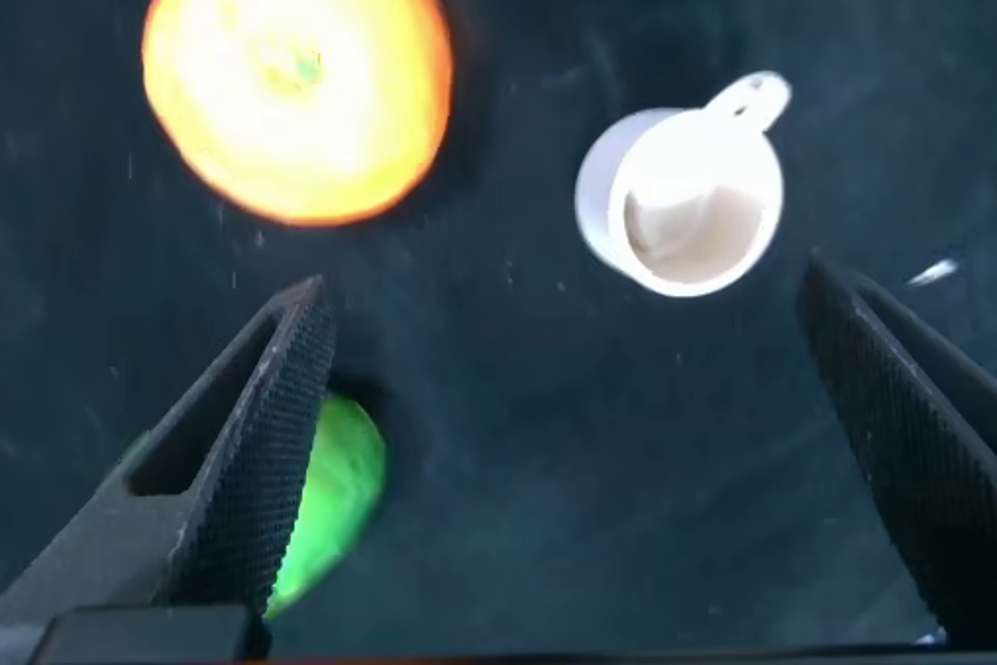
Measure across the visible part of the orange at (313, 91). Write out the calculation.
True size ≈ 7.0 cm
Opposite edges: (146, 91), (450, 91)
Apparent size = 450 − 146 = 304 px
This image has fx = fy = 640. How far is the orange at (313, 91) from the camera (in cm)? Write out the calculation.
Depth = focal length × true size ÷ apparent size = 640 × 7.0 ÷ 304 = 14.7 cm
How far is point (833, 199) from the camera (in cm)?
23.9
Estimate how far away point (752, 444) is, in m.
0.262
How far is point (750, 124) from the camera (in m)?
0.182
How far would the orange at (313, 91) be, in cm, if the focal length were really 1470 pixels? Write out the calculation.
Depth = focal length × true size ÷ apparent size = 1470 × 7.0 ÷ 304 = 33.8 cm
